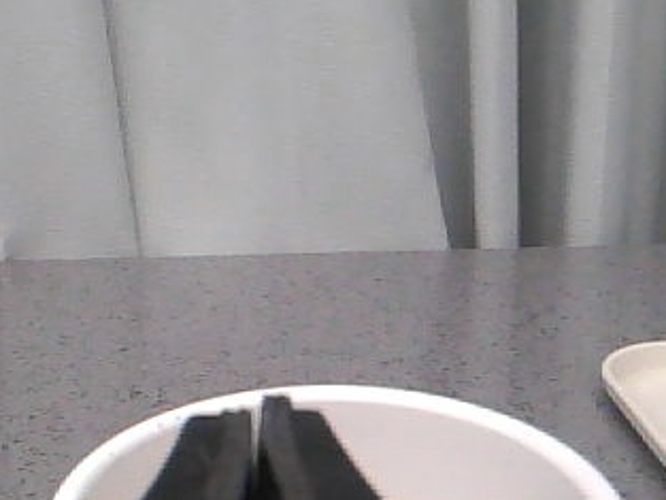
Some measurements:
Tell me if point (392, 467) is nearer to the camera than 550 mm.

yes

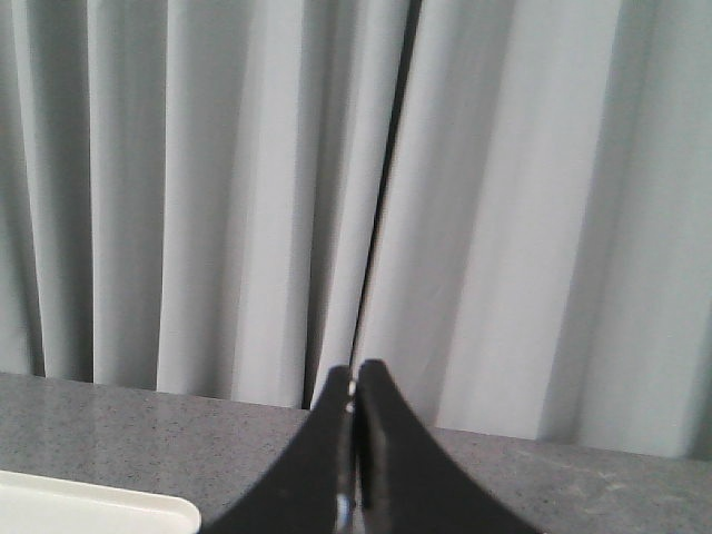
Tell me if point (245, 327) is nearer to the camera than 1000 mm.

yes

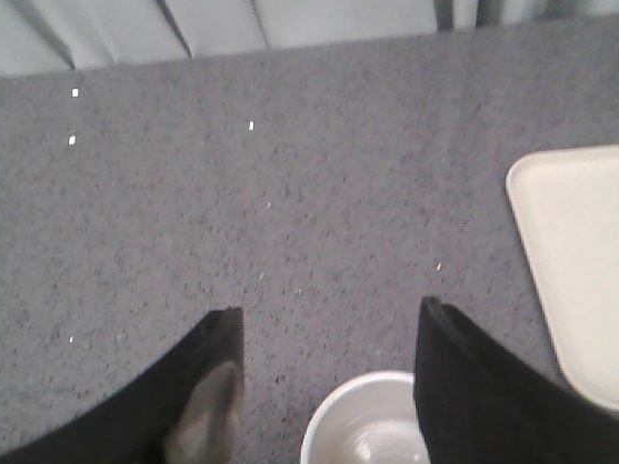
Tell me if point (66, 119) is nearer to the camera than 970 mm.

yes

